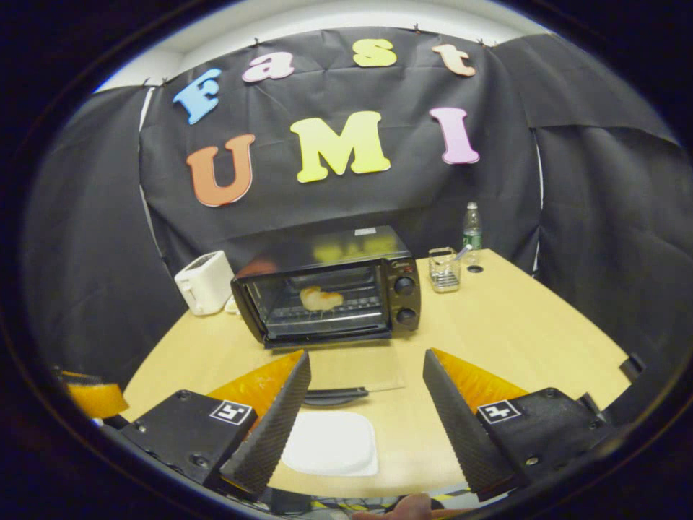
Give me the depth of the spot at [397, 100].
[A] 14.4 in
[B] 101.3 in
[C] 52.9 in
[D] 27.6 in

[D] 27.6 in

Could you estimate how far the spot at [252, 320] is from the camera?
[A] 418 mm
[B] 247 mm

[A] 418 mm

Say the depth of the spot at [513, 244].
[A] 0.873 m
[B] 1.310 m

[A] 0.873 m

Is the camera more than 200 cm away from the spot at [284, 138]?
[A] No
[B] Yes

[A] No

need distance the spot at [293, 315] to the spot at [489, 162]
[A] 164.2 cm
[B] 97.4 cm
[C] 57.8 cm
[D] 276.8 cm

[B] 97.4 cm

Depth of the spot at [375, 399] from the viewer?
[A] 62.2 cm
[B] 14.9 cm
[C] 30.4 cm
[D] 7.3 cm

[C] 30.4 cm

